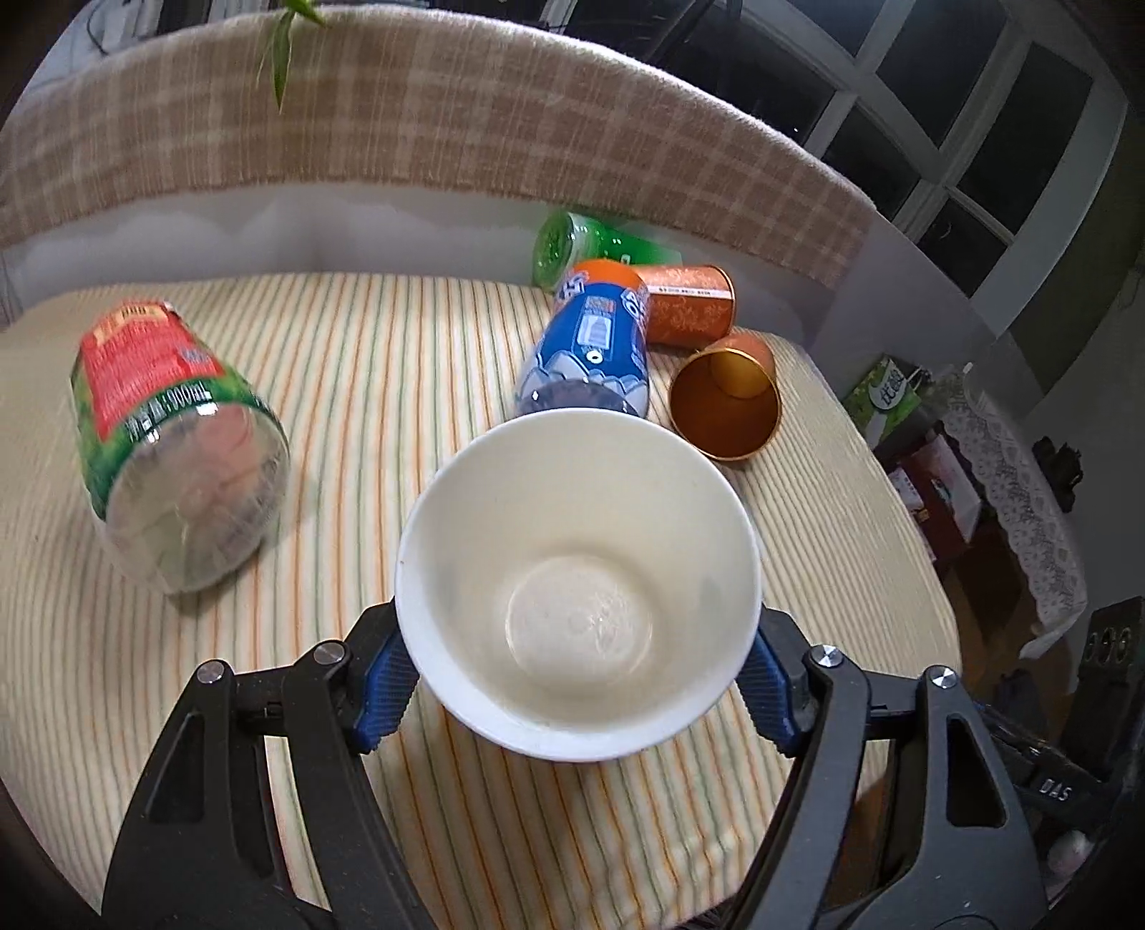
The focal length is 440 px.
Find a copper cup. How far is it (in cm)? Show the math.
Position in the image: (725, 405)
Edge pixels: (701, 351), (758, 451)
Span in pixels = √((758 - 701)² + (451 - 351)²) = 115 px
Actual span ≈ 7.3 cm
Distance from the camera = focal length × actual span / span in pixels = 440 × 7.3 / 115 = 27.9 cm
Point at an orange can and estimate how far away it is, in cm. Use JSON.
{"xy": [689, 298], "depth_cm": 29.3}
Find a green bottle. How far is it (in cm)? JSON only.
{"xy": [570, 237], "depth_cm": 29.6}
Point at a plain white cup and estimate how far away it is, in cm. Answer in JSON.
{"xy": [578, 592], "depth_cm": 12.4}
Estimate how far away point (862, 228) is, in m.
0.378
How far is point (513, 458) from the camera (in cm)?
10.1
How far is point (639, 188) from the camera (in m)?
0.312
